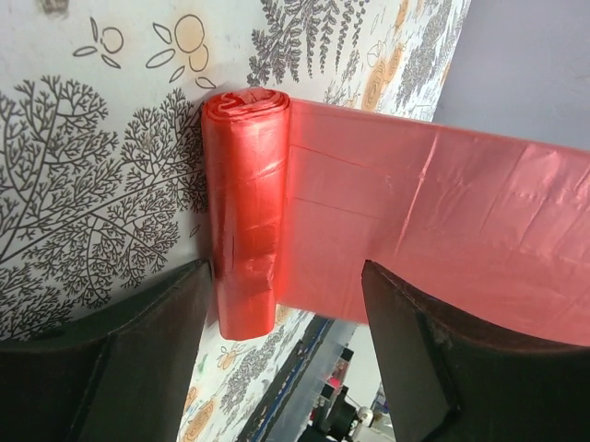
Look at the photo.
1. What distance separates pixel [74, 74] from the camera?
~0.076 m.
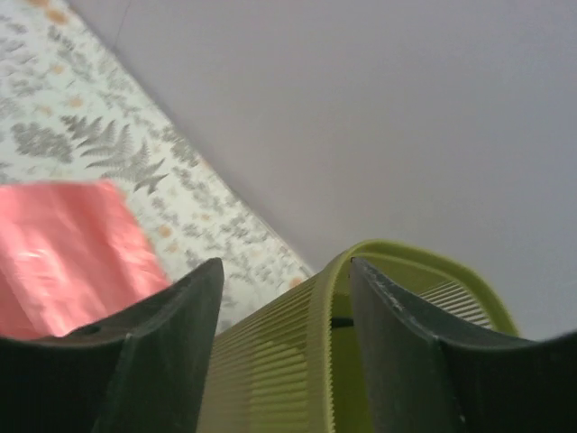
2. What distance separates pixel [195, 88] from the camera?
~0.543 m.
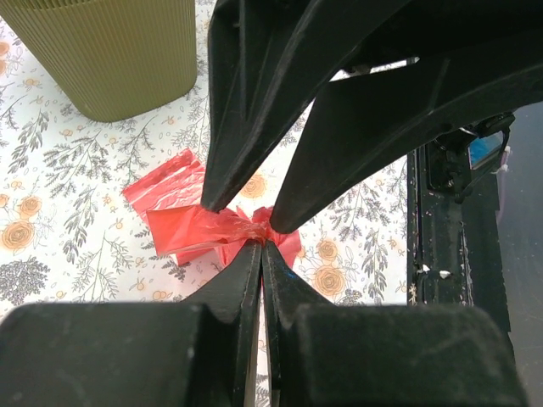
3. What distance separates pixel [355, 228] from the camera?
~0.476 m.
